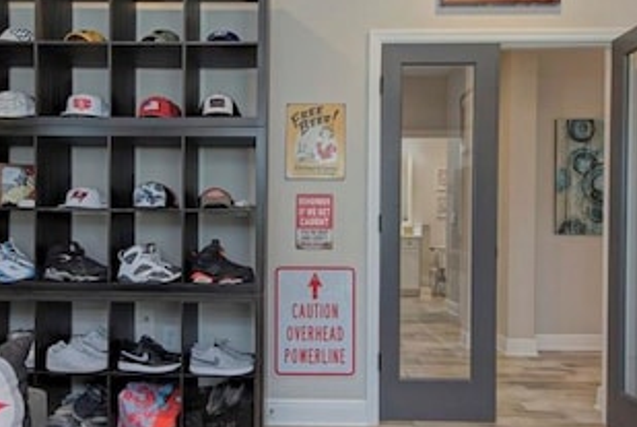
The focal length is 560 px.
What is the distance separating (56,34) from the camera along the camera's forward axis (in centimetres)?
269

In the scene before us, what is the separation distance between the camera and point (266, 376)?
2877 millimetres

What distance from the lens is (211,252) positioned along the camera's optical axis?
8.67ft

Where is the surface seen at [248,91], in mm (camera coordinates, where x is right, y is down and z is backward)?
(-381, -637, -2940)

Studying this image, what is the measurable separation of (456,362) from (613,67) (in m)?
1.73

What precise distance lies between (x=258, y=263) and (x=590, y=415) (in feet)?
6.96

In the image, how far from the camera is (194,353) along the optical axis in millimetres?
2622

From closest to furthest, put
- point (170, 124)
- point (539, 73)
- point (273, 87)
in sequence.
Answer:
point (170, 124)
point (273, 87)
point (539, 73)

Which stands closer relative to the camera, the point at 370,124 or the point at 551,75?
the point at 370,124

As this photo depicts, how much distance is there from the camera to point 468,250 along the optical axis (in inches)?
121

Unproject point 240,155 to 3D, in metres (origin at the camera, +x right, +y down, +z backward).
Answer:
(-0.42, -0.30, -2.93)

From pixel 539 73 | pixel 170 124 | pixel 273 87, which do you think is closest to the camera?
pixel 170 124

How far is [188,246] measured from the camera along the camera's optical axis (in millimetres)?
2699

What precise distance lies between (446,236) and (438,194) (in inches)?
9.3

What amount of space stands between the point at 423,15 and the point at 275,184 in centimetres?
119

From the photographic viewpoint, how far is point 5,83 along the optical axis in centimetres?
277

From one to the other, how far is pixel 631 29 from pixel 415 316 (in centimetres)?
177

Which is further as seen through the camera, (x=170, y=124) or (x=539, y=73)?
(x=539, y=73)

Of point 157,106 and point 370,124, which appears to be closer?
point 157,106

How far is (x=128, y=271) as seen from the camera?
254 cm

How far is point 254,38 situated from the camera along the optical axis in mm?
2930

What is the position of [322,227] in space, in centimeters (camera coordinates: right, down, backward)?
(1, 8, -299)

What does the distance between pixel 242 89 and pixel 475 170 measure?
131 centimetres
